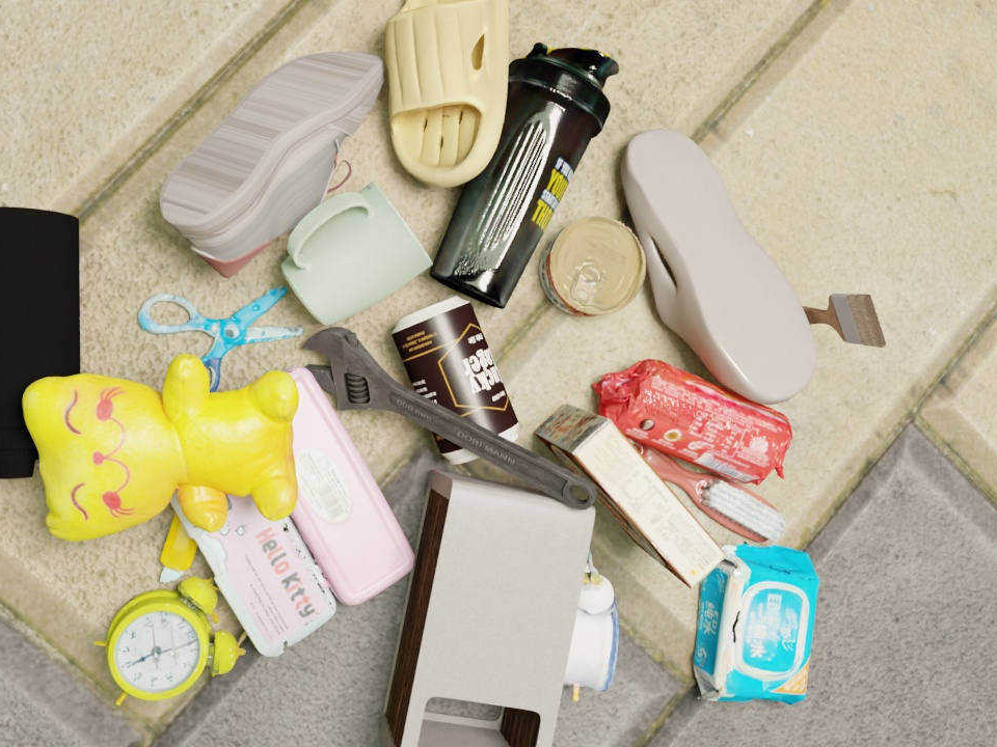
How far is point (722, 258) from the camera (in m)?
0.80
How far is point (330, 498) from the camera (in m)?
0.76
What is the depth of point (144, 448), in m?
0.66
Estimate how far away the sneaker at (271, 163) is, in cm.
77.7
